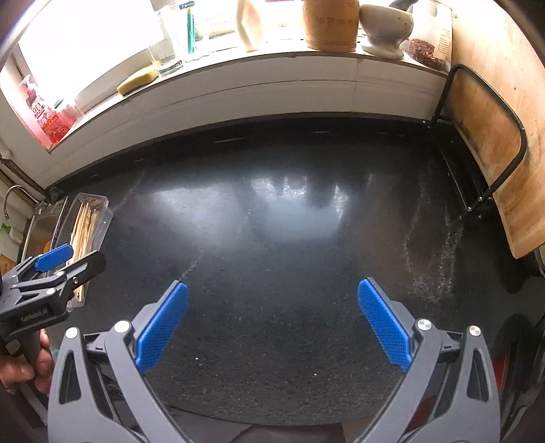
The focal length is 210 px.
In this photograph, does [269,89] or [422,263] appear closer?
[422,263]

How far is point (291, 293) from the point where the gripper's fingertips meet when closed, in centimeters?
15.6

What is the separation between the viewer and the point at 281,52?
10.29 inches

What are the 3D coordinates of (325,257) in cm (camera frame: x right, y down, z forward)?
(7.3, 4.9, 28.8)

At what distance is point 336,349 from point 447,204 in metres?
0.327

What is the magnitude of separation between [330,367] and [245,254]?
0.203m

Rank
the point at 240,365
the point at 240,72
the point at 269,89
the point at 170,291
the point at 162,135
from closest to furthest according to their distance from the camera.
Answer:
the point at 170,291, the point at 240,365, the point at 240,72, the point at 269,89, the point at 162,135

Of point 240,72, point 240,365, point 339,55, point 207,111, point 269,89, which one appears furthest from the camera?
point 207,111

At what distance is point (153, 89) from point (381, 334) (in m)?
0.478

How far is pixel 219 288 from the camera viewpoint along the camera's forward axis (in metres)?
0.286

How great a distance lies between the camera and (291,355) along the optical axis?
23.4cm

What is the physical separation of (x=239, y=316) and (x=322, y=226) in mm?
178

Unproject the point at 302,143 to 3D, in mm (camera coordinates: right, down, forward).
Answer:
(55, -155, 388)

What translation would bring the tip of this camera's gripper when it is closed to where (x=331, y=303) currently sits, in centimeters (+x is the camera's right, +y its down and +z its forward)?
(7.6, 7.2, 12.9)

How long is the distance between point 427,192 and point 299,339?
338 millimetres

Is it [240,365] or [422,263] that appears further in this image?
[422,263]

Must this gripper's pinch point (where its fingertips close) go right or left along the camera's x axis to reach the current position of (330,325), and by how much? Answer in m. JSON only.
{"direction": "right", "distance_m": 0.073}

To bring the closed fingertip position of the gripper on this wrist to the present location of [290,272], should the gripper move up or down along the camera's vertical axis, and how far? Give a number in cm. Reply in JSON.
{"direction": "down", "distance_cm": 3.2}

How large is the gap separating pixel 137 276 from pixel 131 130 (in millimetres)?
339

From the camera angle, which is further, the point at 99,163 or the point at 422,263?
the point at 99,163

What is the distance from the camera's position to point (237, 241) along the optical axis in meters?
0.314

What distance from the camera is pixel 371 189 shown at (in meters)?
0.327

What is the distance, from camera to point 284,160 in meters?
0.374

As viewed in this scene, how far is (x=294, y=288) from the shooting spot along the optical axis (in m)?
0.274

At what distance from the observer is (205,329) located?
0.259 metres

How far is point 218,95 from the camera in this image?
13.19 inches

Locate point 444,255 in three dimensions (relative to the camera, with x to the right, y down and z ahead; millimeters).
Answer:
(283, 54, 258)
